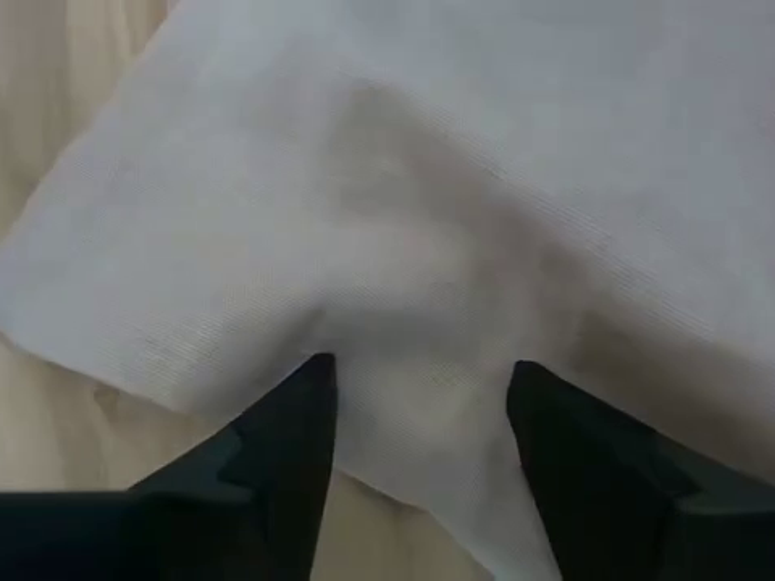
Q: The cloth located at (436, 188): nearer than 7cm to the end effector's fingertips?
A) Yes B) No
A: A)
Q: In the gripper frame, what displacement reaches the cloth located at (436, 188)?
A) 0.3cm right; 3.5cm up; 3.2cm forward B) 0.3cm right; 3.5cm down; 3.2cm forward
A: A)
